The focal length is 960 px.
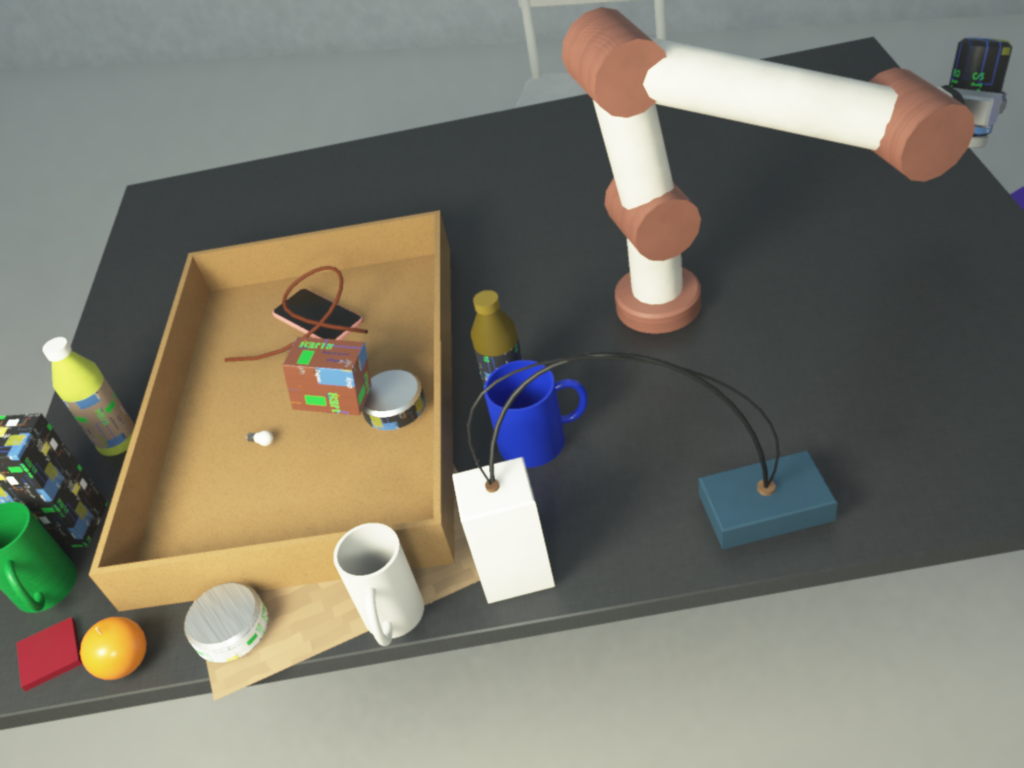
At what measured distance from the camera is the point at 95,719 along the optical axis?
6.931 ft

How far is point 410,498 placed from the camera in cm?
116.9

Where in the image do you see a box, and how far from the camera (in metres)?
[327, 375], 1.190 metres

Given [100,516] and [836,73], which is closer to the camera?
[100,516]

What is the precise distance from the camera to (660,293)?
50.66 inches

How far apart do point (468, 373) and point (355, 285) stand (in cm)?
29.1

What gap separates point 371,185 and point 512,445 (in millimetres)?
734

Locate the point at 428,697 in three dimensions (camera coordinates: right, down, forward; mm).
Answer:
(-175, 658, 2020)

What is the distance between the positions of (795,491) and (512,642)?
116.7 cm

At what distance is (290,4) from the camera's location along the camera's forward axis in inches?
166.28

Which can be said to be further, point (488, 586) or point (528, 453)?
point (528, 453)

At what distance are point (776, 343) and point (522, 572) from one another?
483 mm

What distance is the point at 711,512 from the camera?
1057 millimetres

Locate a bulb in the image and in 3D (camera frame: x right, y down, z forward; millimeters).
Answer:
[261, 437], at (-328, 70, 1261)

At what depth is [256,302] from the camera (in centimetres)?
150.3

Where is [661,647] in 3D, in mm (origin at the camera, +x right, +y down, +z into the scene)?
(313, 552, 2015)

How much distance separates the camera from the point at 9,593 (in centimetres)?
111.7

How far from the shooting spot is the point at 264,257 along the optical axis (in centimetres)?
150.5

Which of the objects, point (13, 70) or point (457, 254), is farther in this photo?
point (13, 70)
